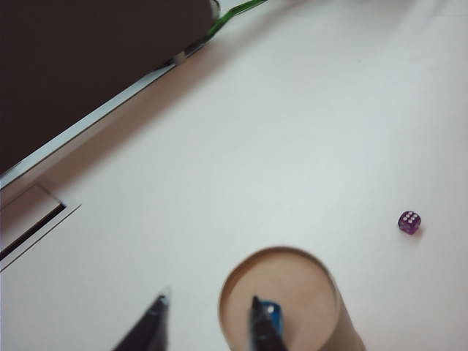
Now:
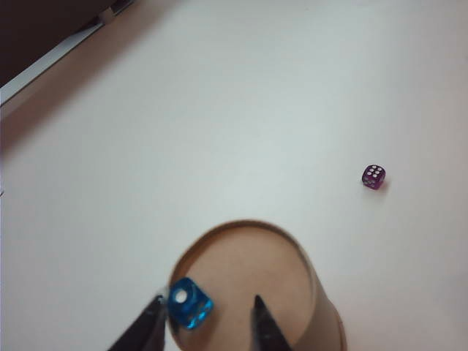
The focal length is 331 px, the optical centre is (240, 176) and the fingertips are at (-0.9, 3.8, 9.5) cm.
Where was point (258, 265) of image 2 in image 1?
[293, 285]
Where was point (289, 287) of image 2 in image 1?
[317, 305]
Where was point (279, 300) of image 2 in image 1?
[308, 315]
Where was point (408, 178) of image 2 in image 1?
[443, 227]
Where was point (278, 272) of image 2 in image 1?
[309, 292]
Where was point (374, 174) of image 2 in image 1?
[410, 220]
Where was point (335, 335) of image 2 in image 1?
out of view
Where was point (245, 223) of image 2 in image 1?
[285, 249]
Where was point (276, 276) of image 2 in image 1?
[307, 295]
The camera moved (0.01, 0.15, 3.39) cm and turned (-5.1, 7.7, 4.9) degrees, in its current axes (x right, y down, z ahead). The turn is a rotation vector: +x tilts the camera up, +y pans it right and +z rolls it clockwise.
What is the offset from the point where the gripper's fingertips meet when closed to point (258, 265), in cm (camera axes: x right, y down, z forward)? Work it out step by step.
In image 1: (293, 285)
Lens distortion: small
Corrected for the turn = (293, 285) rotated by (5.1, -7.7, -4.9) degrees = (255, 249)
Shift in y = 249 − 265 = -16 px
Pixels from centre = 249 − 176 = 73 px
Depth = (focal length × move down − pixels from centre × move ahead) / shift = (331 × 0.15 − 73 × 3.39) / (-16) = (49.65 − 247.47) / (-16) = -197.82 / (-16) = 12.4 cm
Right of the camera = (x − centre x) × depth / focal length = (258 − 240) × 12.4 / 331 = 0.7 cm
Down from the camera = (y − centre y) × depth / focal length = (265 − 176) × 12.4 / 331 = 3.3 cm
From the fingertips = (right, down, depth) − fingertips = (0.7, 3.3, 12.4) − (-0.9, 3.8, 9.5) = (1.6, -0.5, 2.9) cm
Between the fingers? no
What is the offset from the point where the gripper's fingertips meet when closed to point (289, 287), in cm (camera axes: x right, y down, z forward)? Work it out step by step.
In image 1: (317, 305)
Lens distortion: small, but the point shifts too little to triangulate reliably
Depth ≈ 11.1 cm
Right of the camera = (x − centre x) × depth / focal length = (289 − 240) × 11.1 / 331 = 1.6 cm
Down from the camera = (y − centre y) × depth / focal length = (287 − 176) × 11.1 / 331 = 3.7 cm
From the fingertips = (right, down, depth) − fingertips = (1.6, 3.7, 11.1) − (-0.9, 3.8, 9.5) = (2.5, -0.1, 1.6) cm
Between the fingers? maybe
